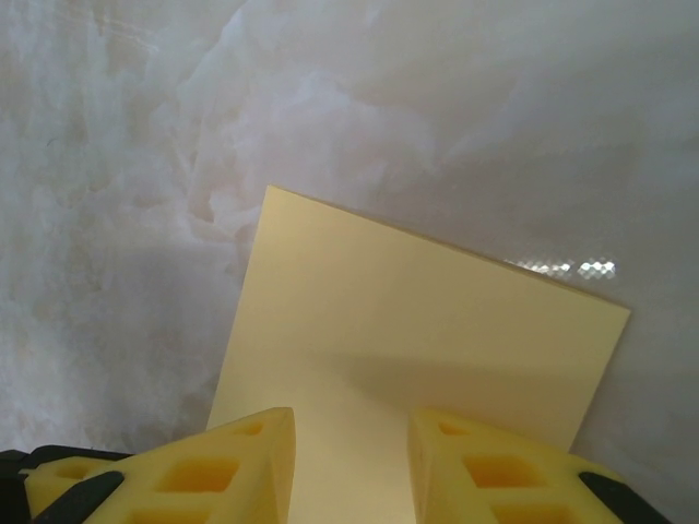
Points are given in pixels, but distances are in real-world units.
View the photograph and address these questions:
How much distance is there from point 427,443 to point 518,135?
61 mm

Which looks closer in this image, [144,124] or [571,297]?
[571,297]

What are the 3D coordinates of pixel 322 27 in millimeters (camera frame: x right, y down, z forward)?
(-7, -62, 110)

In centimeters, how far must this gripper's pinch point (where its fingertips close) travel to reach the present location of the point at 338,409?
2.5

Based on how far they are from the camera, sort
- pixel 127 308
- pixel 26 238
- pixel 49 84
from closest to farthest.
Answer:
pixel 127 308 < pixel 49 84 < pixel 26 238

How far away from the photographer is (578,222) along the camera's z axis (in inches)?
3.18

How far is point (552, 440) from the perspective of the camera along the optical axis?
0.086 meters

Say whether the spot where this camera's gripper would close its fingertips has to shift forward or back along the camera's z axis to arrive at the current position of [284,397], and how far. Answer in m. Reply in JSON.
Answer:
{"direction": "forward", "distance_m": 0.036}

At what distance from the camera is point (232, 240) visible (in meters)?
0.137

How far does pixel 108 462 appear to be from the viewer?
0.162 meters

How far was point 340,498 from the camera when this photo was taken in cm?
12.0

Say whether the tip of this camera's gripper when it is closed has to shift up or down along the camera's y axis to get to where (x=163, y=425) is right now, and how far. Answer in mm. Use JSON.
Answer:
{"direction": "down", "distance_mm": 28}

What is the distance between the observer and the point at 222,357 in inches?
5.69

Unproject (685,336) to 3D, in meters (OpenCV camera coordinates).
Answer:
(0.057, 0.012, 0.073)

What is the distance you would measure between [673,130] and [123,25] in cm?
18.2

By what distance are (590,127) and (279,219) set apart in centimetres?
8.1

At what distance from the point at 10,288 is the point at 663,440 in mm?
316

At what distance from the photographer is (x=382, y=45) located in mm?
101

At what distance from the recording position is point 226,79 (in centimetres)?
13.2

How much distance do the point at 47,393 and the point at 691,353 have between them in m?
0.284

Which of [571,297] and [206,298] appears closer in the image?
[571,297]

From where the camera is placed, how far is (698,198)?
0.070 meters

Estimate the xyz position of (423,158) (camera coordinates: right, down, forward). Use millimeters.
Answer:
(17, -24, 98)

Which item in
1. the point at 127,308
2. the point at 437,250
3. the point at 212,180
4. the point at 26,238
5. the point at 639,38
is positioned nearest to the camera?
the point at 639,38

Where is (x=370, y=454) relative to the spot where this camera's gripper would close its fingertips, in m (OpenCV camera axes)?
(0.005, 0.014, 0.019)

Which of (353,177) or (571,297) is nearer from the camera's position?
(571,297)
